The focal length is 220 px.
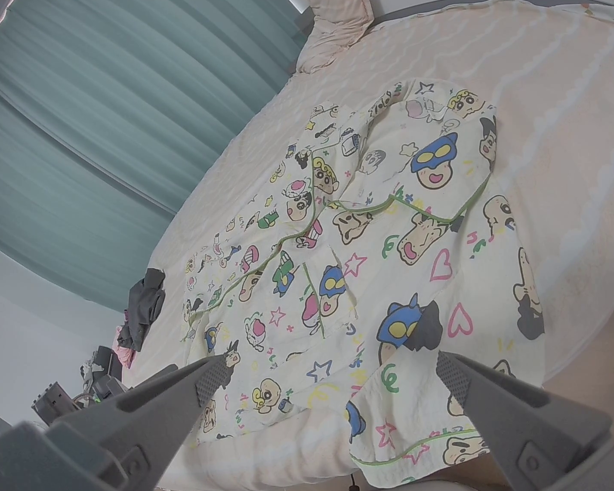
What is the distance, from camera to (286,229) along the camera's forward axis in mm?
293

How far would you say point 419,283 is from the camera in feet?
0.471

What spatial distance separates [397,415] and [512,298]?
0.110 meters

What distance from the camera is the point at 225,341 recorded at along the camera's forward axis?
291 mm

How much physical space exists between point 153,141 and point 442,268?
1815 millimetres

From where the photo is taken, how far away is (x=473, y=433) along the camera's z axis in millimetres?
101

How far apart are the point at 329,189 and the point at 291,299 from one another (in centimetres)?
14.3

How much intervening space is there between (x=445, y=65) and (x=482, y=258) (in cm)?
33.0

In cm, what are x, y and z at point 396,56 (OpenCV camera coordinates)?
(19.0, -42.6, 38.0)

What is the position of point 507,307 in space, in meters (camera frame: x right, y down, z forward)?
(0.125, 0.039, 0.104)

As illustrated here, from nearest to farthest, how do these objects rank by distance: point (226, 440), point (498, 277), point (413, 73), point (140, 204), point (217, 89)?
point (498, 277)
point (226, 440)
point (413, 73)
point (217, 89)
point (140, 204)

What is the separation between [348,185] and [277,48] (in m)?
1.559

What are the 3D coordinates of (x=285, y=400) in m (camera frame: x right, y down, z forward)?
(-0.019, 0.121, 0.152)

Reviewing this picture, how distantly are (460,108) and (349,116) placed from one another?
0.688 feet

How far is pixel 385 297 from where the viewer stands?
0.160m

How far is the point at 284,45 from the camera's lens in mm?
1190

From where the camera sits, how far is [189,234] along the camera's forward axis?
0.763 metres

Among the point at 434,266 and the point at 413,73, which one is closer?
the point at 434,266

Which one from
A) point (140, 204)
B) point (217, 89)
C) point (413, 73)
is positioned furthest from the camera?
point (140, 204)

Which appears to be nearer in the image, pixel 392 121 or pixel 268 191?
pixel 392 121

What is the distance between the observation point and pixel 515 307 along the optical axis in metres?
0.100

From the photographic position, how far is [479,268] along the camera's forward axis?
0.411ft

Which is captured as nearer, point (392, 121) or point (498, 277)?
point (498, 277)
